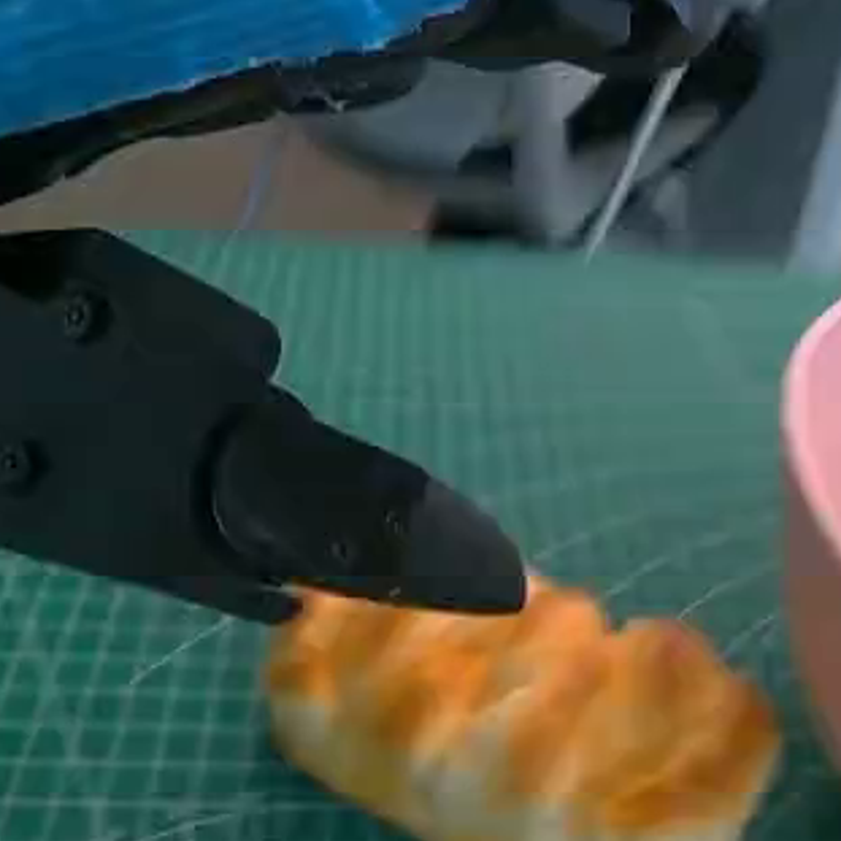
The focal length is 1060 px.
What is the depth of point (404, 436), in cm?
34.4
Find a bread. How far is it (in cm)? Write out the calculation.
Pixel: (580, 761)
Edge pixels: (277, 633), (746, 821)
Apparent size = √((746 − 277)² + (821 − 633)²) = 505 px
Physical size ≈ 10.1 cm
Depth = focal length × physical size ÷ apparent size = 1060 × 10.1 ÷ 505 = 21.2 cm
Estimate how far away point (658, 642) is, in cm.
21.8
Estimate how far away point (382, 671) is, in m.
0.212
